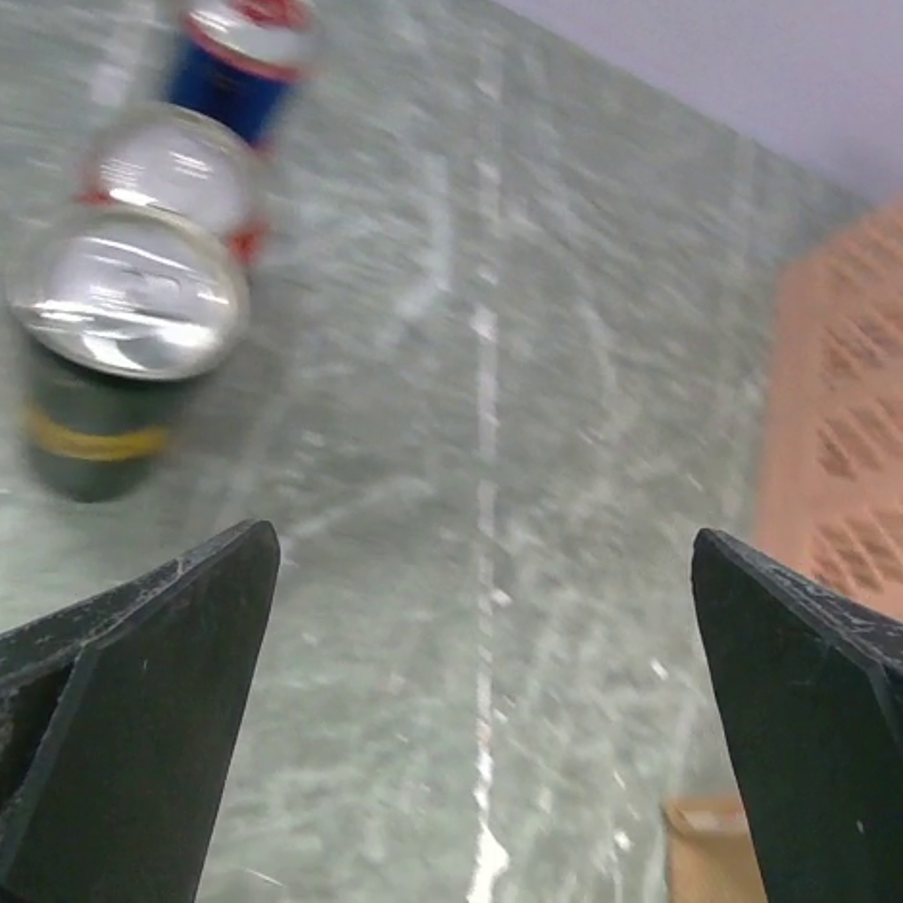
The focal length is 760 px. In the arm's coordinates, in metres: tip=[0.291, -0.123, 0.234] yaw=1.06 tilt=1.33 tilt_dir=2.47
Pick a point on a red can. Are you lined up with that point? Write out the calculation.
Red can: at (170, 158)
Going straight down, the gripper lands at: (228, 667)
Gap right in the image ≈ -0.069 m
Gap up in the image ≈ 0.153 m
Image right, in the arm's axes = (cos(yaw), sin(yaw)) = (cos(1.06), sin(1.06)) = (0.489, 0.872)
Image up, in the arm's axes = (-sin(yaw), cos(yaw)) = (-0.872, 0.489)
Move = gap right × image right + gap up × image up = -0.069 × (0.489, 0.872) + 0.153 × (-0.872, 0.489) = (-0.167, 0.015) m
Goal = tip + move = (0.291, -0.123) + (-0.167, 0.015) = (0.124, -0.108) m
Distance to move = √((-0.167)² + 0.015²) = 0.168 m
Lined up (within 0.02 m)? 0.168 ≥ 0.02, so no
